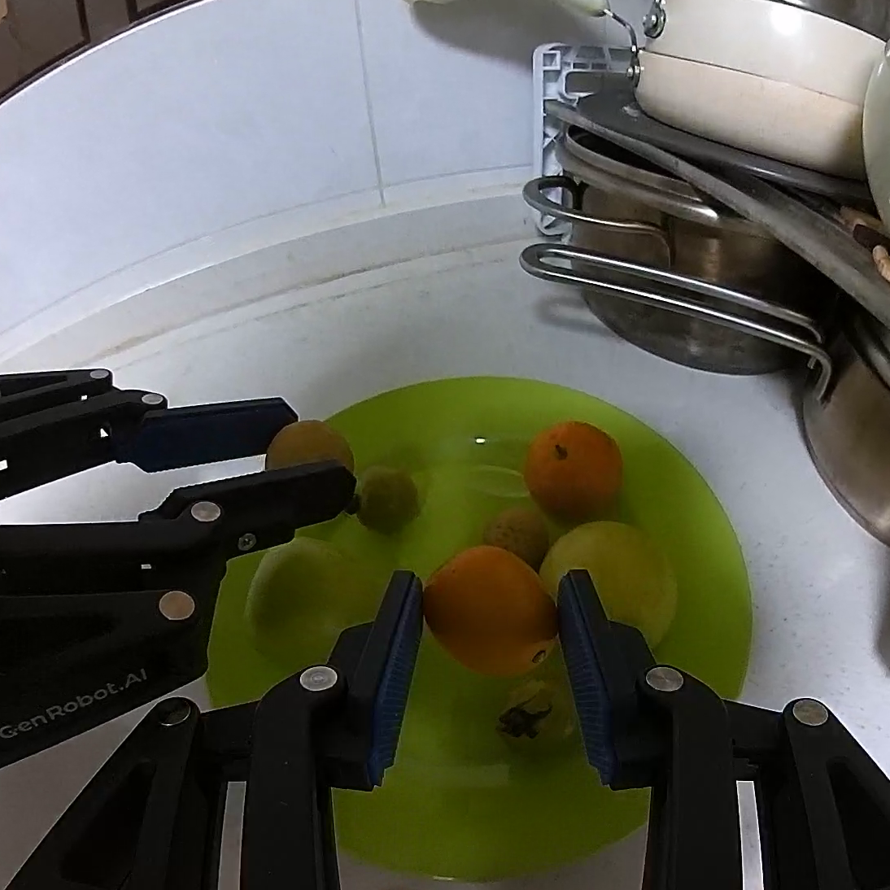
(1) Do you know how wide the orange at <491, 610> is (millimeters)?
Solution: 32 mm
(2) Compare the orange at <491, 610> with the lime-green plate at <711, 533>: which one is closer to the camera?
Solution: the orange
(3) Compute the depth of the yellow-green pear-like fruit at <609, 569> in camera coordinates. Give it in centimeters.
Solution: 15.2 cm
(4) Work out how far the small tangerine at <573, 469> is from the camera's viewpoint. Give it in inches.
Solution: 7.5 in
